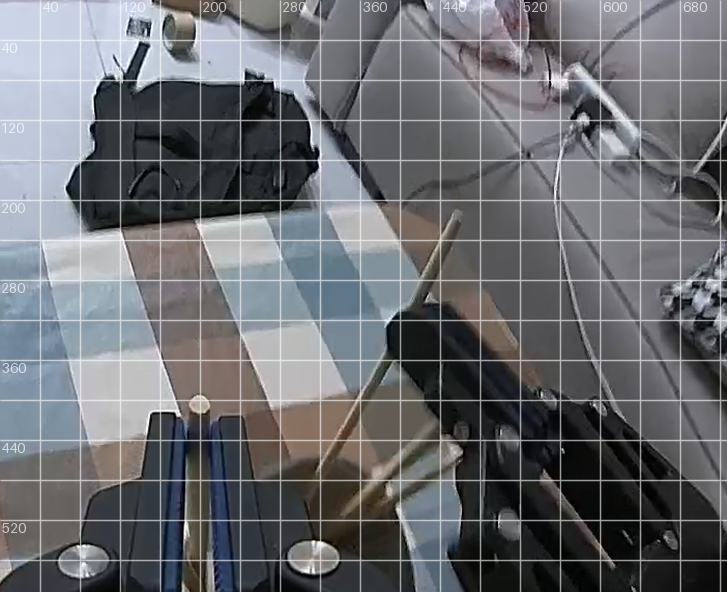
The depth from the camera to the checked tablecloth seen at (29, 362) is 371 millimetres.
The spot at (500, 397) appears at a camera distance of 171 millimetres.
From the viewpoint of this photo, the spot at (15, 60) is 1058 millimetres away.
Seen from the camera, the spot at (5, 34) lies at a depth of 1097 millimetres.
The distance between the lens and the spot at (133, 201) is 848 millimetres.
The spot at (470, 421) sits 164 millimetres from the camera.
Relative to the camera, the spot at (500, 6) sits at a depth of 966 millimetres.
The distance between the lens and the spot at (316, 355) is 481 millimetres.
